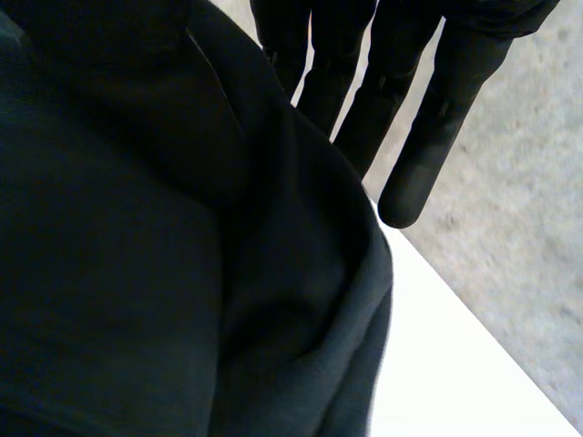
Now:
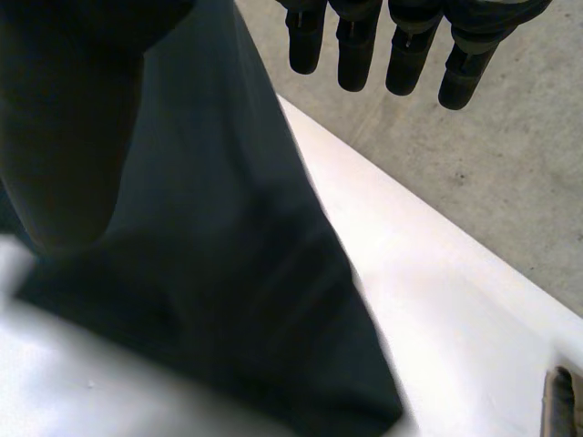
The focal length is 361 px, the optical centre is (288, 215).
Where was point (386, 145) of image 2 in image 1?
[378, 171]
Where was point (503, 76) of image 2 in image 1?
[517, 125]
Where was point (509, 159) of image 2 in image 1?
[506, 214]
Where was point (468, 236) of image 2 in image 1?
[446, 287]
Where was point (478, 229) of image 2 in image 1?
[457, 281]
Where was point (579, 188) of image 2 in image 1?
[573, 261]
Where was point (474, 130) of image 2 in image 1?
[474, 175]
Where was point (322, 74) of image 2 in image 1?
hidden
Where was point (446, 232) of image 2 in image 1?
[425, 280]
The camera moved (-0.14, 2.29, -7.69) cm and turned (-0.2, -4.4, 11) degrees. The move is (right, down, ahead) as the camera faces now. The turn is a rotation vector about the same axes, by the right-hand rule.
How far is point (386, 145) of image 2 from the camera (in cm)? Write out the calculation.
Same point in image 1: (378, 171)
Lens distortion: small
With the camera's turn undone = (378, 171) rotated by (0.2, 4.4, -11) degrees = (397, 149)
Shift in x = 397 - 386 = 11 px
Pixels from centre = 397 - 288 = 109 px
Depth = (focal length · move right - pixels from centre · move ahead) / shift = (361 · (-0.14) - 109 · (-7.69)) / 11 = (-50.54 - (-838.21)) / 11 = 787.67 / 11 = 71.6 cm
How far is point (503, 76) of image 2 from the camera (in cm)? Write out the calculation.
Same point in image 1: (517, 125)
Lens distortion: small
With the camera's turn undone = (517, 125) rotated by (0.2, 4.4, -11) degrees = (535, 72)
Shift in x = 535 - 503 = 32 px
Pixels from centre = 535 - 288 = 247 px
Depth = (focal length · move right - pixels from centre · move ahead) / shift = (361 · (-0.14) - 247 · (-7.69)) / 32 = (-50.54 - (-1899.43)) / 32 = 1848.89 / 32 = 57.8 cm
